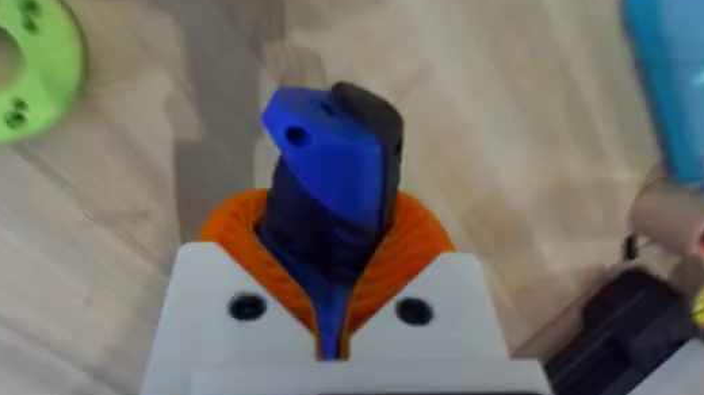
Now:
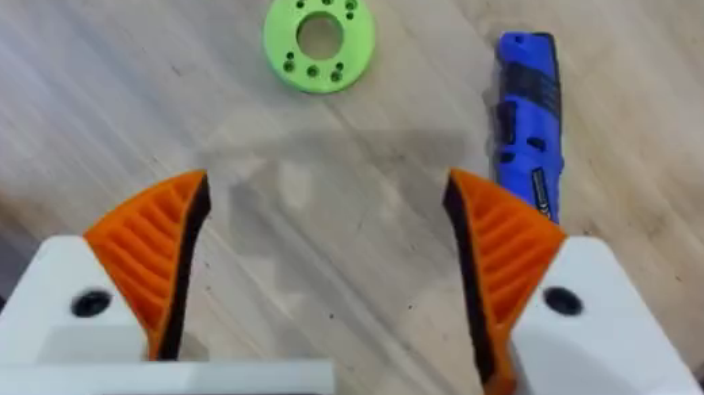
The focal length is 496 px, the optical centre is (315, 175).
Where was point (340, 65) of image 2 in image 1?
[21, 104]
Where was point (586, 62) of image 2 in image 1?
[396, 92]
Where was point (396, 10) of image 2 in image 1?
[123, 5]
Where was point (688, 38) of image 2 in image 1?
[515, 65]
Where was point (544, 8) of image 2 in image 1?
[350, 17]
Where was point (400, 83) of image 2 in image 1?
[136, 116]
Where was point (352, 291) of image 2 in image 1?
[86, 372]
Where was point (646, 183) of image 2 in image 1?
[445, 225]
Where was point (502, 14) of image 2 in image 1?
[291, 22]
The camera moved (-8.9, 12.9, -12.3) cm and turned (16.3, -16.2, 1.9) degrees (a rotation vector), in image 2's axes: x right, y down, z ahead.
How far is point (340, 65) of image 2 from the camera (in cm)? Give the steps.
In image 1: (21, 104)
Lens distortion: small
Without the rotation = (21, 104) rotated by (-16.3, 16.2, -1.9) degrees = (188, 254)
Shift in y = 254 - 65 = 189 px
Pixels from centre = 254 - 175 = 79 px
Depth = (focal length * move down - pixels from centre * move ahead) / shift = (496 * 12.9 - 79 * (-12.3)) / 189 = (6398.4 - (-971.7)) / 189 = 7370.1 / 189 = 39.0 cm
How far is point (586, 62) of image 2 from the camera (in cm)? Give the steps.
In image 1: (396, 92)
Lens distortion: small
Without the rotation = (396, 92) rotated by (-16.3, 16.2, -1.9) degrees = (550, 229)
Shift in y = 229 - 62 = 167 px
Pixels from centre = 229 - 175 = 54 px
Depth = (focal length * move down - pixels from centre * move ahead) / shift = (496 * 12.9 - 54 * (-12.3)) / 167 = (6398.4 - (-664.2)) / 167 = 7062.6 / 167 = 42.3 cm
